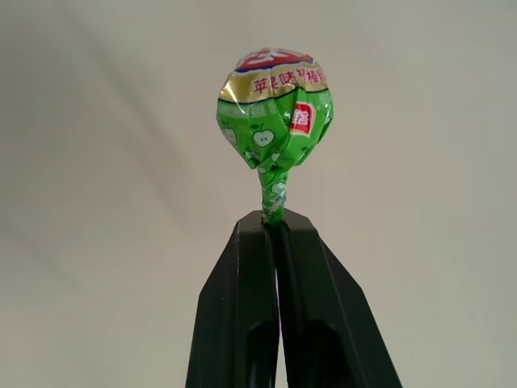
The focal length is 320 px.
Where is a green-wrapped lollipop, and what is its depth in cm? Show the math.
Location: (275, 109)
Edges: (217, 101), (311, 150)
Apparent span = √((311 − 217)² + (150 − 101)²) = 106 px
Actual span ≈ 2.7 cm
Distance from the camera = focal length × actual span / apparent span = 320 × 2.7 / 106 = 8.2 cm
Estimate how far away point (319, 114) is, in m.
0.080
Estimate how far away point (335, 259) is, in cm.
7.4
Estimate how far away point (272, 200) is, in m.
0.085
